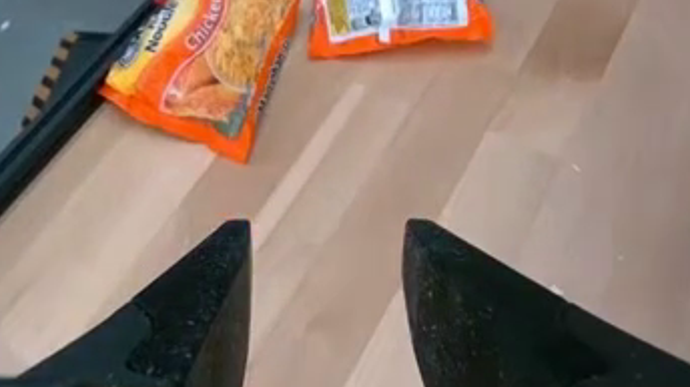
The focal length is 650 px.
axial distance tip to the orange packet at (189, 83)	0.309 meters
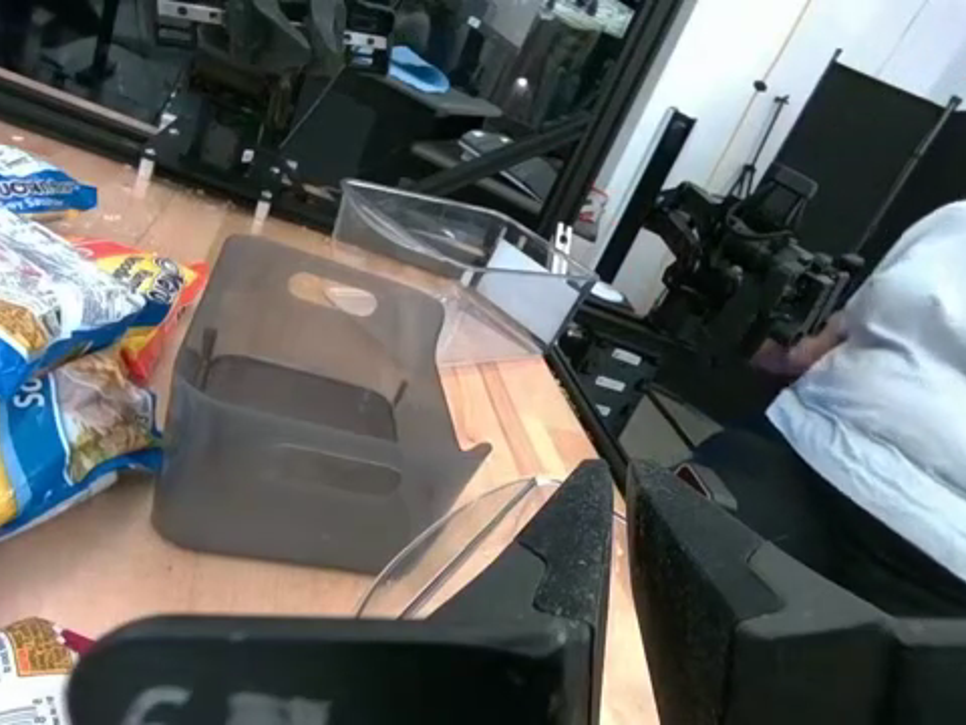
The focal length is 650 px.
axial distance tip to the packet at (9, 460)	0.100 meters
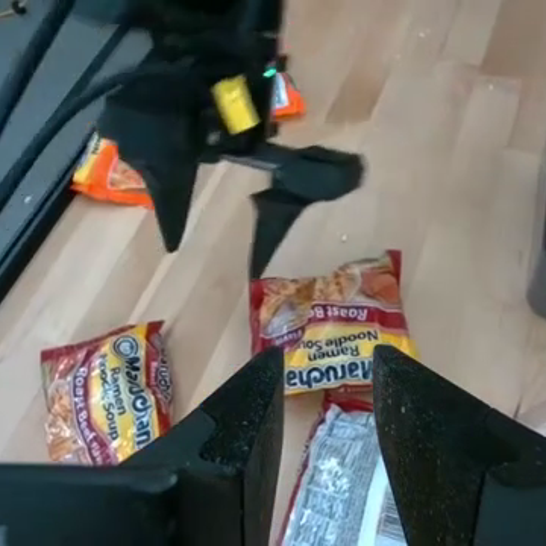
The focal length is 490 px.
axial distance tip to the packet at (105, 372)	0.238 meters
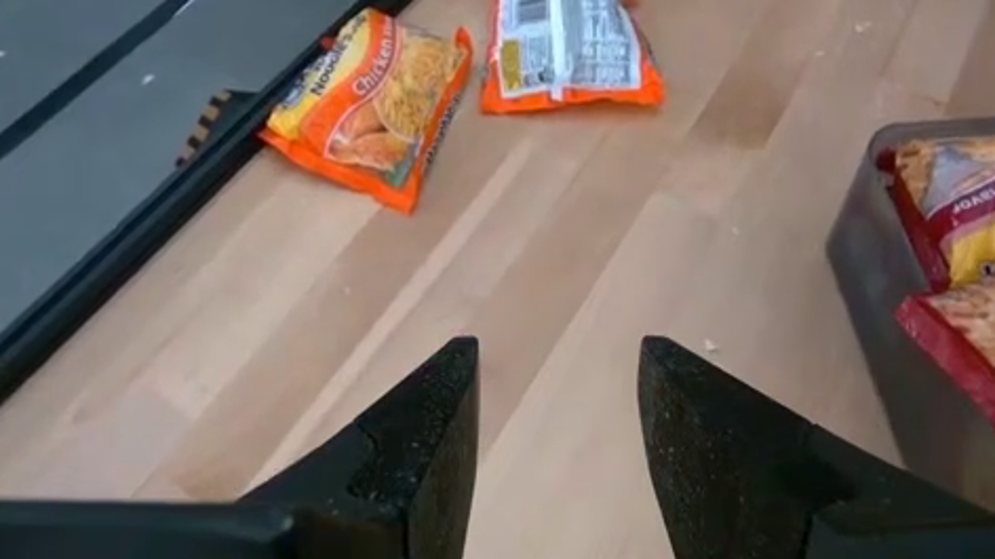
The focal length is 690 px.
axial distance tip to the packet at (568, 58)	0.385 meters
